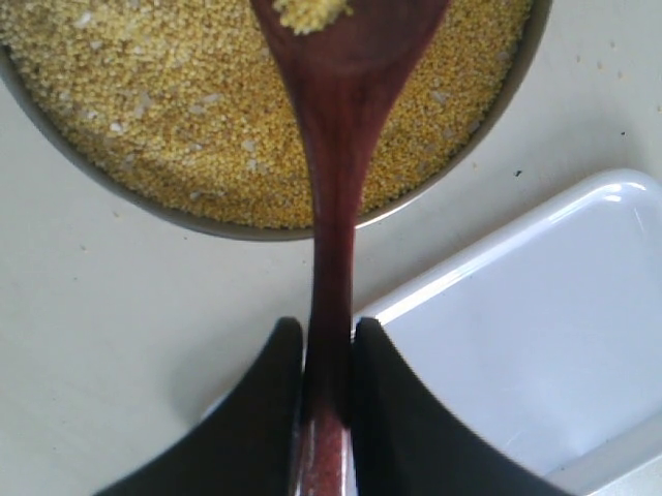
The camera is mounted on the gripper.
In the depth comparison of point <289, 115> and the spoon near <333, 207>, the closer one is the spoon near <333, 207>.
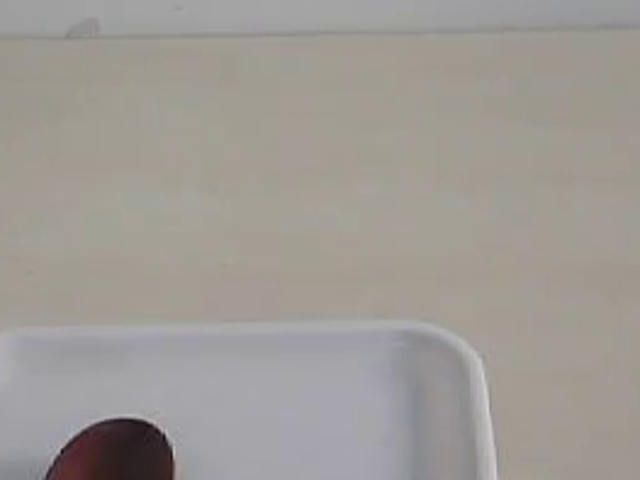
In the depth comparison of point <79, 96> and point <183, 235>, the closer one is point <183, 235>.
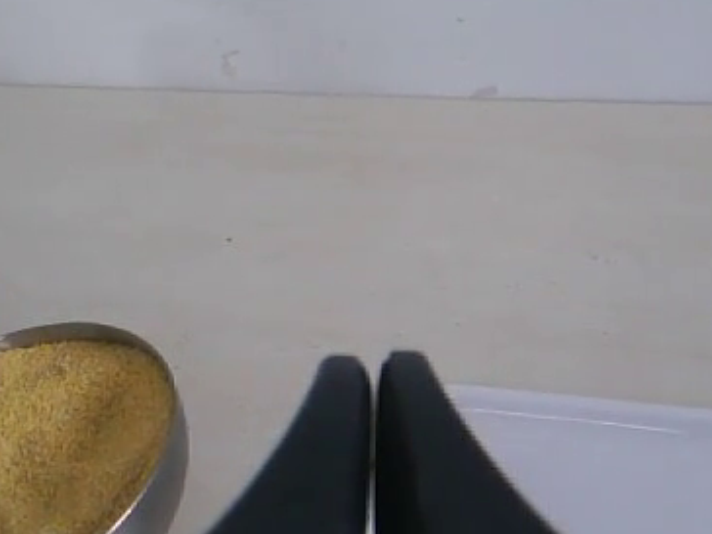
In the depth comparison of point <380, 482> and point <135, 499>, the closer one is point <380, 482>.
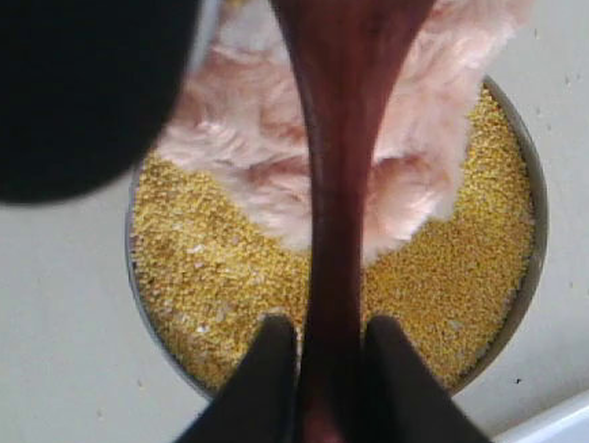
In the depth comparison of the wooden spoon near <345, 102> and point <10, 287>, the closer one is the wooden spoon near <345, 102>.
